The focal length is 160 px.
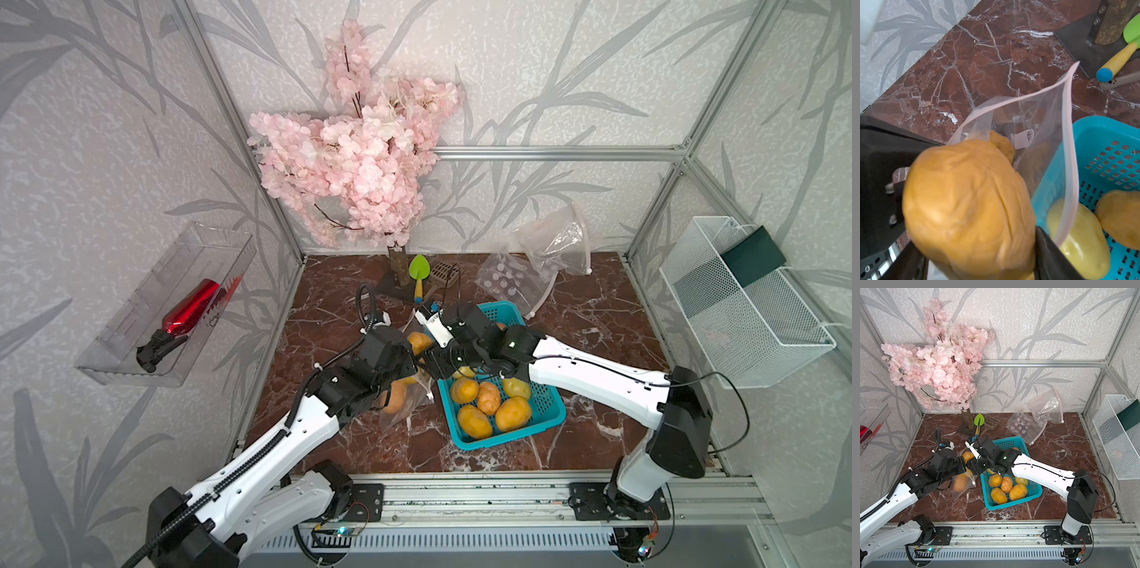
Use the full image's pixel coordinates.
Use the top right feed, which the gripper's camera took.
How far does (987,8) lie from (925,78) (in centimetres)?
26.0

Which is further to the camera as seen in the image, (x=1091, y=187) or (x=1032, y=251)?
(x=1091, y=187)

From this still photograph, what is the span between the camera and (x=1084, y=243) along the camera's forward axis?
0.209 meters

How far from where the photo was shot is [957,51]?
42.3 centimetres

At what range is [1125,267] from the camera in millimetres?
238

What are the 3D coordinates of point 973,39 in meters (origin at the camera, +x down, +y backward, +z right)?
(-0.253, -0.429, -0.076)

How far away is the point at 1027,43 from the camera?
397 mm

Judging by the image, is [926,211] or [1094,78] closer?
[926,211]

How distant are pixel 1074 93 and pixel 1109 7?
0.442ft

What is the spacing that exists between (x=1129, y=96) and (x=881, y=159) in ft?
1.284

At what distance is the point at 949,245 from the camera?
2.18 inches

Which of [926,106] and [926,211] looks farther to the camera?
[926,106]

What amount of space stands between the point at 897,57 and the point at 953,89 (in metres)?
0.241

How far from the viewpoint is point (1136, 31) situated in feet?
1.159

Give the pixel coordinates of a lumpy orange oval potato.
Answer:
[969,203]

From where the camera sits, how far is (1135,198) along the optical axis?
8.65 inches

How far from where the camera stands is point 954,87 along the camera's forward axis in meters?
0.385

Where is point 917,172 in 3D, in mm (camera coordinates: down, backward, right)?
(13, -65, -36)
